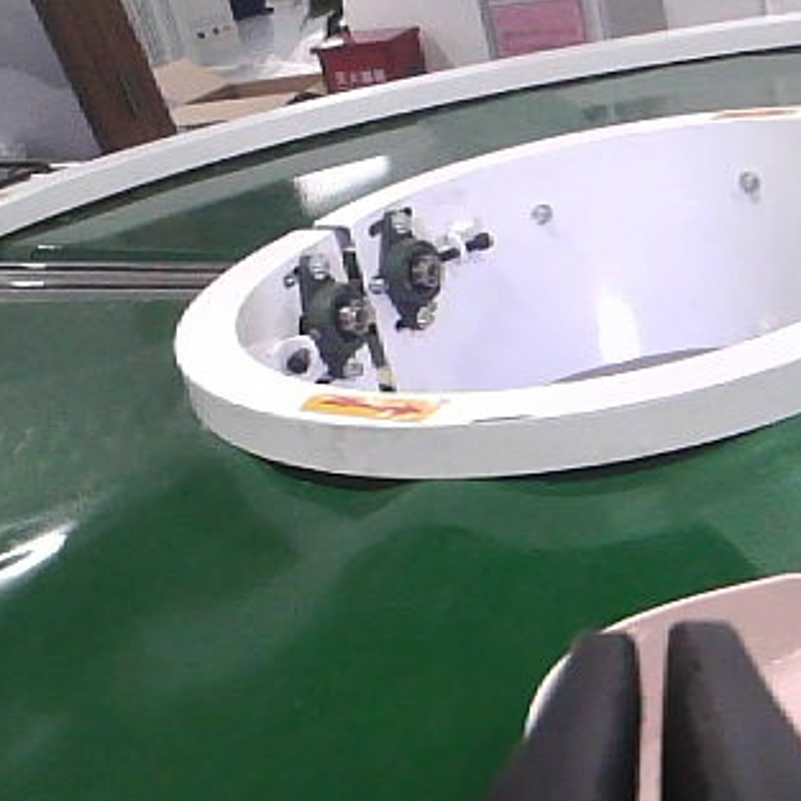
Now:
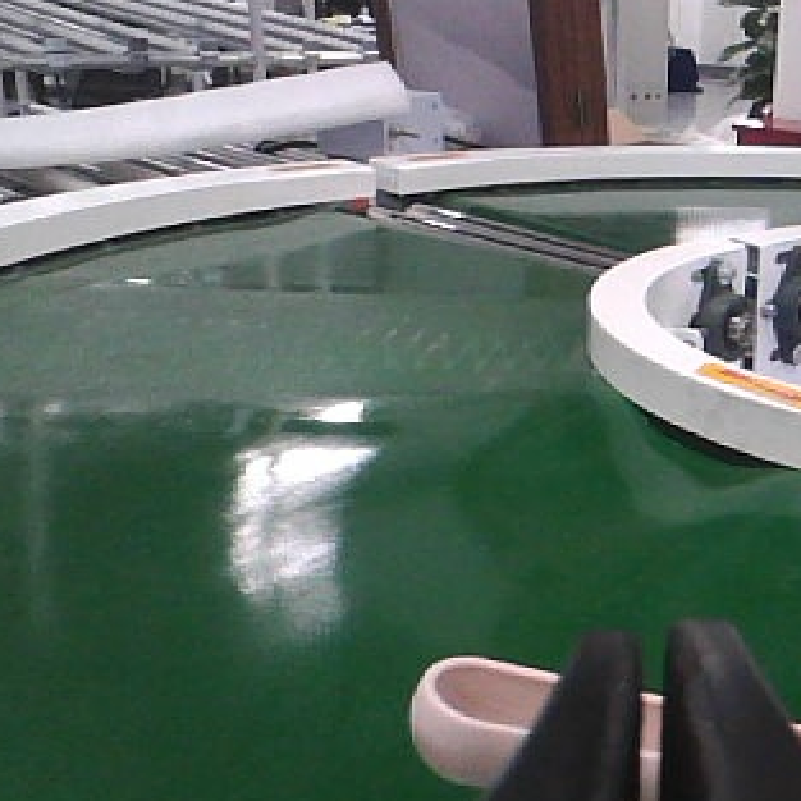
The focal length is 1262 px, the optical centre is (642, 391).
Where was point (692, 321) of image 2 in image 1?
[299, 326]
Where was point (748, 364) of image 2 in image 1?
[374, 349]
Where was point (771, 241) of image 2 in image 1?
[359, 216]
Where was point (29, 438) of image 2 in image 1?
out of view
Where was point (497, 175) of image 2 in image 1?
[49, 206]
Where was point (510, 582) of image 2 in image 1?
[159, 712]
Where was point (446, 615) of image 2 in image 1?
[97, 778]
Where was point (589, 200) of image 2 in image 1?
[164, 205]
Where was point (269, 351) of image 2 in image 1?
out of view
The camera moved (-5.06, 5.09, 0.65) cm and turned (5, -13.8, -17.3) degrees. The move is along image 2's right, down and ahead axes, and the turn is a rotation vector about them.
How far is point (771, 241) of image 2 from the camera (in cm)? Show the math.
Same point in image 1: (359, 216)
Lens distortion: small
Without the rotation = (359, 216) rotated by (-5, 13.8, 17.3) degrees = (711, 300)
Disparity in x = 711 - 771 = -60 px
Pixels from centre = 711 - 642 = 69 px
Depth = (focal length * move right - pixels from centre * move ahead) / disparity = (1262 * (-5.06) - 69 * 0.65) / (-60) = (-6385.72 - 44.85) / (-60) = -6430.57 / (-60) = 107.2 cm
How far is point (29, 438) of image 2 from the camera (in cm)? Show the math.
Same point in image 1: out of view, so can't triangulate
Depth by eye ≈ 67.8 cm
